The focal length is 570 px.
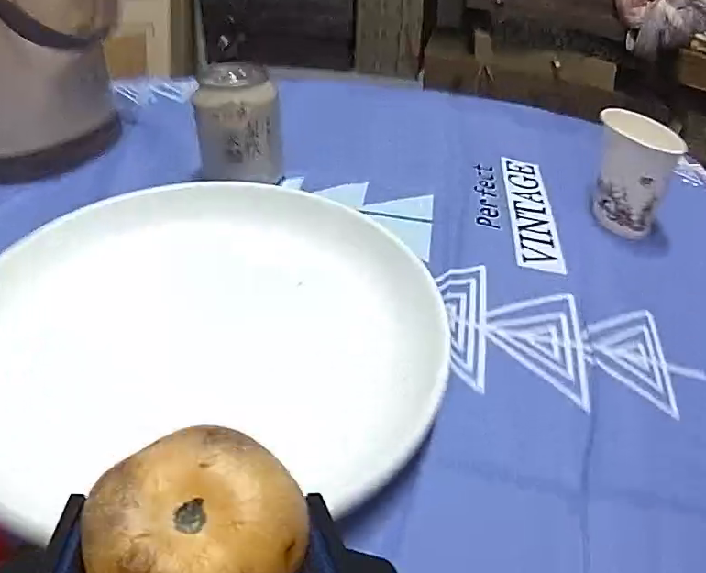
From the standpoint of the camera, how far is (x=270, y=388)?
0.866ft

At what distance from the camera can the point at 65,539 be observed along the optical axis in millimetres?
83

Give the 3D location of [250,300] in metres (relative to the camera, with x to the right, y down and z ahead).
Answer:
(-0.057, 0.008, 0.314)

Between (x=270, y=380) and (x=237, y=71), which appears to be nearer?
(x=270, y=380)

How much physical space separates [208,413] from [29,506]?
0.093 meters

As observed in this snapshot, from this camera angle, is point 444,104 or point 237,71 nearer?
point 237,71

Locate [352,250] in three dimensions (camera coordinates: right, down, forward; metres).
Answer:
(0.000, -0.021, 0.329)

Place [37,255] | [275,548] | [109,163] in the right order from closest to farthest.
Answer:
[275,548] → [37,255] → [109,163]

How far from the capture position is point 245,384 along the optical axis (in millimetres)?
265

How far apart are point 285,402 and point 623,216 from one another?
313mm

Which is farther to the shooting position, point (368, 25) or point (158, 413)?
point (368, 25)

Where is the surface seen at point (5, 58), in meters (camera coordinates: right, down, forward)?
(-0.274, -0.208, 0.384)

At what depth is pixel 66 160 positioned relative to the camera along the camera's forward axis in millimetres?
463

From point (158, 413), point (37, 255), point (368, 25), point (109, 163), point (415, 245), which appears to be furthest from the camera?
point (368, 25)

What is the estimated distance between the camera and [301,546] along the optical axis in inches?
3.73

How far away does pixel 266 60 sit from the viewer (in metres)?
1.387

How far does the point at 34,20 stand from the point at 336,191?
0.910 ft

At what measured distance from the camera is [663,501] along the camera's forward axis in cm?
23.2

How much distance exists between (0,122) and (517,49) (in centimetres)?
114.5

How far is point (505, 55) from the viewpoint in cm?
123.3

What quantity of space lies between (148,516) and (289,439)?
0.519 feet

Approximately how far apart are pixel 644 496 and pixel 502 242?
20.5cm

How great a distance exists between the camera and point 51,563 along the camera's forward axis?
73 mm
